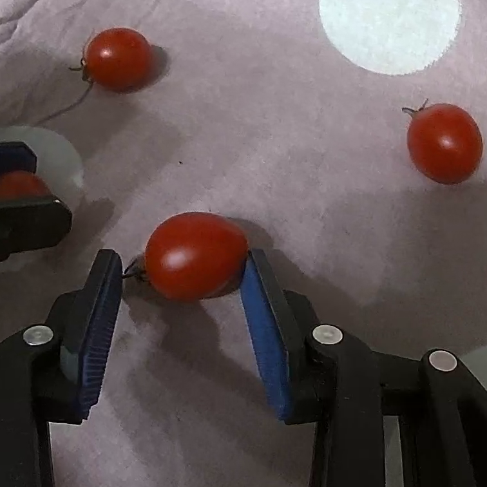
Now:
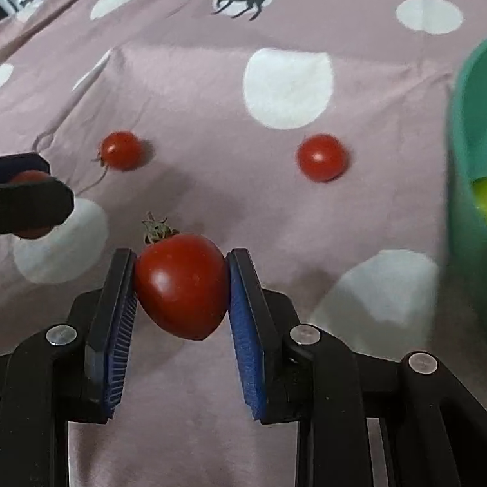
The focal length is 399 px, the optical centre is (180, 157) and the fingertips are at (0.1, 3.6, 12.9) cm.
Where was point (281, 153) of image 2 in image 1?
[374, 109]
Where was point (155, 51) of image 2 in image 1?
out of view
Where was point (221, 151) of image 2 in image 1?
[275, 88]
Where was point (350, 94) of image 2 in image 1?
[479, 47]
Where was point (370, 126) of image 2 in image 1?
out of view
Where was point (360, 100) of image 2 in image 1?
out of view
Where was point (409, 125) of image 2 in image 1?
out of view
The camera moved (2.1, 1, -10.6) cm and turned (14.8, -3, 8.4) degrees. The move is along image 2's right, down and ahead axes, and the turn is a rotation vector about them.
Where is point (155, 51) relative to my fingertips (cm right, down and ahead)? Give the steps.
Match in image 1: out of view, so can't triangulate
Estimated depth ~ 33.2 cm
Right of the camera ~ -2.1 cm
Down from the camera ~ -9.1 cm
From the fingertips = (right, down, depth) - fingertips = (-2.1, -9.1, 33.2) - (0.1, 3.6, 12.9) = (-2.2, -12.7, 20.3) cm
Between the fingers? no
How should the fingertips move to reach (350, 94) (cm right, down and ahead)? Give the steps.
Match in image 1: (479, 47)
Lens distortion: too large to triangulate
Estimated depth ~ 24.7 cm
Right of the camera ~ 11.3 cm
Down from the camera ~ -4.2 cm
From the fingertips = (right, down, depth) - fingertips = (11.3, -4.2, 24.7) - (0.1, 3.6, 12.9) = (11.2, -7.8, 11.8) cm
Between the fingers? no
